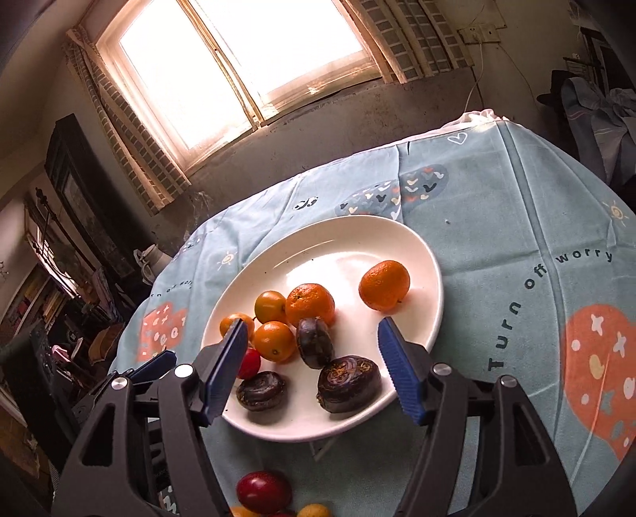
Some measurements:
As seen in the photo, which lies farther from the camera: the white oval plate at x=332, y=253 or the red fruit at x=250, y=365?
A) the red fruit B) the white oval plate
B) the white oval plate

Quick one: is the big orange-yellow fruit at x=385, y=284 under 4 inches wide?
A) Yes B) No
A) Yes

